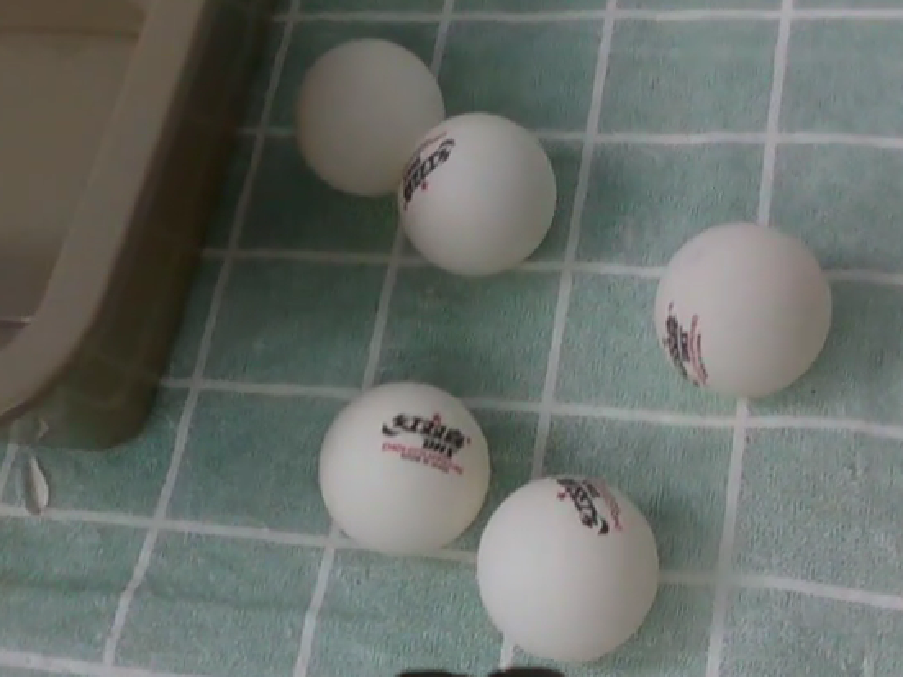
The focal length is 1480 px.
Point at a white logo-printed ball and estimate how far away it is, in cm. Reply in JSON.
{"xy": [407, 458], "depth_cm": 33.5}
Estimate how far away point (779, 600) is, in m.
0.337
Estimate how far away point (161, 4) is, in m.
0.339
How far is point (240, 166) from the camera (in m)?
0.429
